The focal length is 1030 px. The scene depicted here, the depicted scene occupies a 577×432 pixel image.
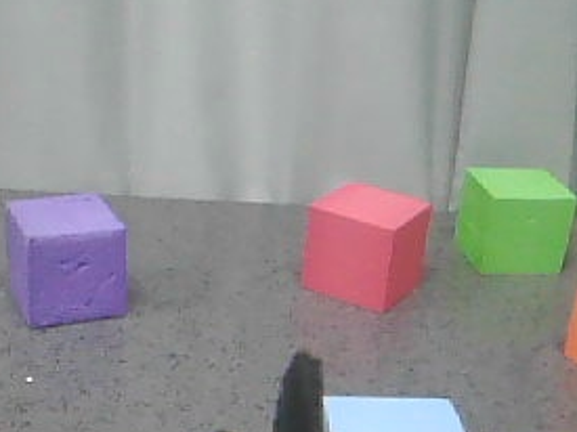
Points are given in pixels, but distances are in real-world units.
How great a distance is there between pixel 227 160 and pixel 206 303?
187mm

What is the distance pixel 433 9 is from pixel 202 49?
0.176 m

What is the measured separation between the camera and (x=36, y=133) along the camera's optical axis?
2.597 ft

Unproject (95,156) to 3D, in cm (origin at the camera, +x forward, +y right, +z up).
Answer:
(80.3, -15.0, 4.6)

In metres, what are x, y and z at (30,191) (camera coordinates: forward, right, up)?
(0.804, -0.201, 0.019)

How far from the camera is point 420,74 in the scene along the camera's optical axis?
79.6 cm

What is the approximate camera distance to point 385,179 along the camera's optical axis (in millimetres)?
824

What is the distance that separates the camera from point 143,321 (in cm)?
62.4

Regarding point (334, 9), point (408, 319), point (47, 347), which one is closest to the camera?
point (47, 347)

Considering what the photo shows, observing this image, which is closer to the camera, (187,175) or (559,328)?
(559,328)

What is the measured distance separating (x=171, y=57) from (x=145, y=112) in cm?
4.6

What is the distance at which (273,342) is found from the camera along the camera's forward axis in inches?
24.23

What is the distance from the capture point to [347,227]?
65.3 centimetres

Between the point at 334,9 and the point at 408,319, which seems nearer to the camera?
the point at 408,319

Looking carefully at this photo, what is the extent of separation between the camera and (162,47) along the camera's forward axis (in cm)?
77.6

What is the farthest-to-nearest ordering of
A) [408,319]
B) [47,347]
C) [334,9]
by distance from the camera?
[334,9], [408,319], [47,347]

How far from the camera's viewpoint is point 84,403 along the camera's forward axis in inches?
21.17

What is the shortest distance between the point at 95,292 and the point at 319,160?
26.3 centimetres

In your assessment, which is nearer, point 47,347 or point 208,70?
point 47,347

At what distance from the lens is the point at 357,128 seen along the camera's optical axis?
80.7 centimetres

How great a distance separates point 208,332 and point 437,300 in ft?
0.531

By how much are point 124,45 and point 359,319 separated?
0.283 m

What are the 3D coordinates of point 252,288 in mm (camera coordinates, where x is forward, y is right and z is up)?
(678, -24, -48)
